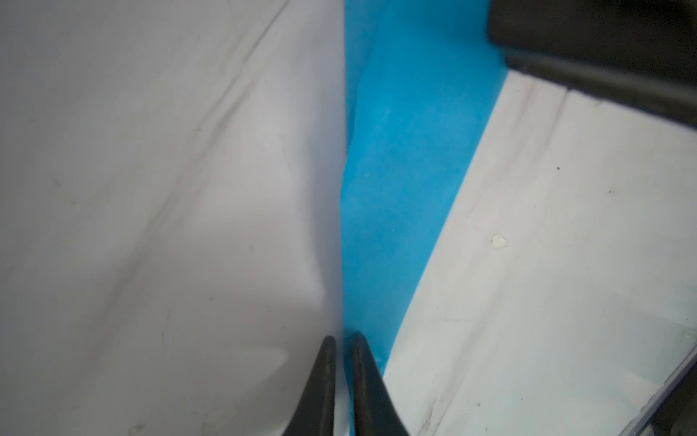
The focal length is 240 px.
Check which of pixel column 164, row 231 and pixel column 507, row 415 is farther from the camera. pixel column 507, row 415
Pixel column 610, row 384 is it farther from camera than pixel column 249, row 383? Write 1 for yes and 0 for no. 1
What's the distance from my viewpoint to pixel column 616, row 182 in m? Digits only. 0.150
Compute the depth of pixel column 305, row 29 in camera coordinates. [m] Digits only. 0.084
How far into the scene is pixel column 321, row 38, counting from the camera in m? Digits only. 0.086
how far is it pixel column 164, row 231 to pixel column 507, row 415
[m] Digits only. 0.186
